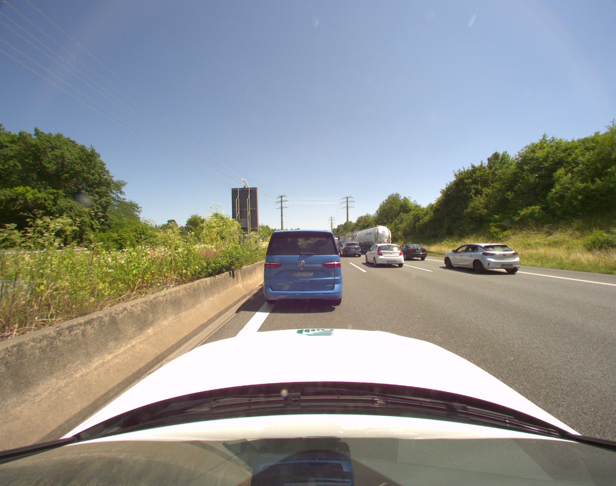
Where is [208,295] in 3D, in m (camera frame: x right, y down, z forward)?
(-2.22, 1.14, 4.95)

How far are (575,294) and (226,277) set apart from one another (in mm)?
9628

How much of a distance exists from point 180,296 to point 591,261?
59.3 ft

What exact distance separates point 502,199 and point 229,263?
3537 cm

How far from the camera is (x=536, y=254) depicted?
1631 centimetres

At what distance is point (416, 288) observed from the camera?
7.48 meters

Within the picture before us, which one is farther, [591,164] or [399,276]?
[591,164]

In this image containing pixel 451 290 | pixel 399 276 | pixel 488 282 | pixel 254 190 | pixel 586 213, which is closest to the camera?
pixel 451 290

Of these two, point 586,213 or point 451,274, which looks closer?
point 451,274

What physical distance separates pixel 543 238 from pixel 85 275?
28.0 meters

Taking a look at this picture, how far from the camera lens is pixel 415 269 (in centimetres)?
1299

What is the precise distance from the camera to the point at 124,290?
3.60 m

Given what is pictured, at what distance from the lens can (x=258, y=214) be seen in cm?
1127

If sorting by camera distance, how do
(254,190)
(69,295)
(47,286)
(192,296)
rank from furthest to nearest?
(254,190) > (192,296) > (69,295) > (47,286)

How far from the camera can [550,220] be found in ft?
68.1

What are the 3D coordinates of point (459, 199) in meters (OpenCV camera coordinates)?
(22.02, -6.27, 34.47)

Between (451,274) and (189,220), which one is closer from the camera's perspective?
(451,274)

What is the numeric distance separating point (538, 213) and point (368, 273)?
2210 centimetres

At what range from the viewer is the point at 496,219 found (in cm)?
2622

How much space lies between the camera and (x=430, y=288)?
7502 mm

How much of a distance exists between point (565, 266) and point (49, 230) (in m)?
19.2

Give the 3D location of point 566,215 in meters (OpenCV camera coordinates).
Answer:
(22.05, -2.27, 20.01)

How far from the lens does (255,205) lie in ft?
36.5
